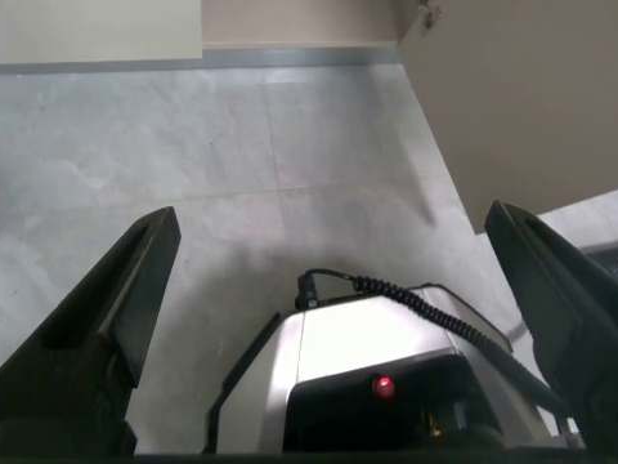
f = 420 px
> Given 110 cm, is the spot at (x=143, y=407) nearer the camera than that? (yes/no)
Yes.
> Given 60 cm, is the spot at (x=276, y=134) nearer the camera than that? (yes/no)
No.
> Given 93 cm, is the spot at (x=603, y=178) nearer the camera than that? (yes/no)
Yes.
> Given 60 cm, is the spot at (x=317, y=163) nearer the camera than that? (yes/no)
No.
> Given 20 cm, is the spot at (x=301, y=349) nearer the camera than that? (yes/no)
No.
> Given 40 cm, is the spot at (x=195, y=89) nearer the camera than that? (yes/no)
No.
